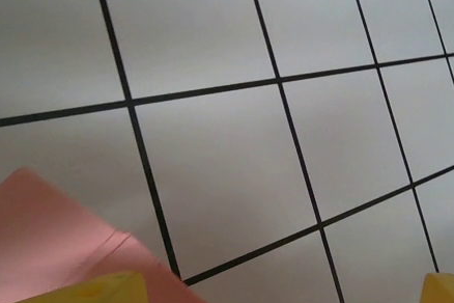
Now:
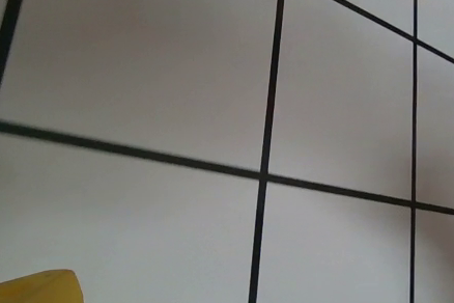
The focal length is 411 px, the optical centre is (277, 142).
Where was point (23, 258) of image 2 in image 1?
out of view
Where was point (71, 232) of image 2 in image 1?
out of view
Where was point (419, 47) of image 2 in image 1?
out of view
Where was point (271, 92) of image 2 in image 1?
out of view
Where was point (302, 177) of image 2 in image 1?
out of view
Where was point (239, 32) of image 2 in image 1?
out of view
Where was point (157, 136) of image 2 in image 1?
out of view
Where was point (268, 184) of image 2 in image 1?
out of view
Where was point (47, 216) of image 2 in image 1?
out of view
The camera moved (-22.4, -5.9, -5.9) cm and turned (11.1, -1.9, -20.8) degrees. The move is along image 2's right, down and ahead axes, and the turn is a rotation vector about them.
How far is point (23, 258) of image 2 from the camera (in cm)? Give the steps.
Same point in image 1: out of view, so can't triangulate
Depth by eye ≈ 12.1 cm
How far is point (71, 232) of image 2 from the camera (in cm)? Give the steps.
Same point in image 1: out of view, so can't triangulate
Depth by eye ≈ 12.9 cm
